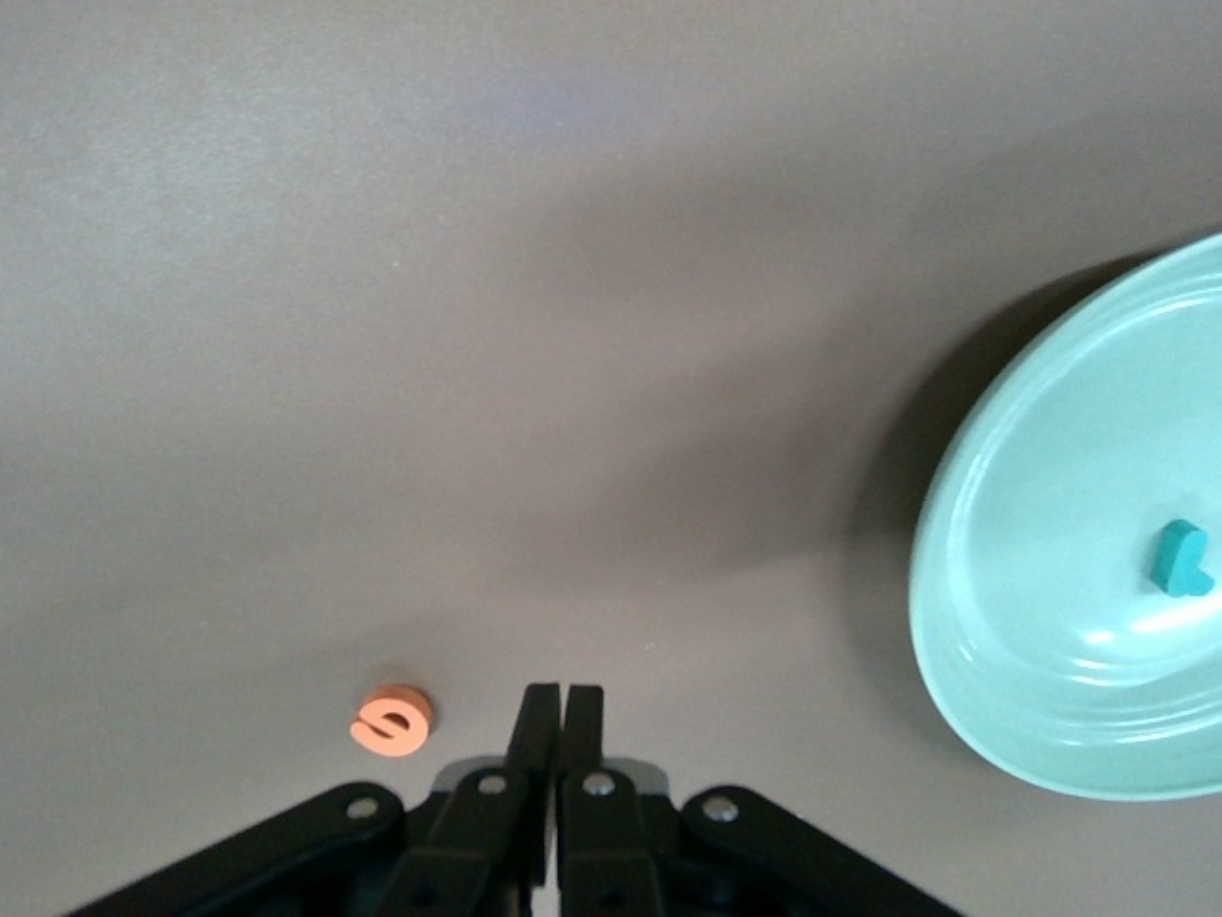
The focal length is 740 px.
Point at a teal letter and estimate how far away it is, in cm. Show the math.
Position in the image: (1179, 558)
Endpoints: (1182, 520), (1182, 597)
Apparent span = 597 − 520 = 77 px
Real span ≈ 2.6 cm
Distance from the camera = focal length × real span / apparent span = 740 × 2.6 / 77 = 25.0 cm
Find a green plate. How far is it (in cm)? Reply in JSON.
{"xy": [1070, 631], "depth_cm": 25.6}
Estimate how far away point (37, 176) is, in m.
0.20
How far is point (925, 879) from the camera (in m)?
0.31
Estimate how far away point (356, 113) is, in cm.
19.4
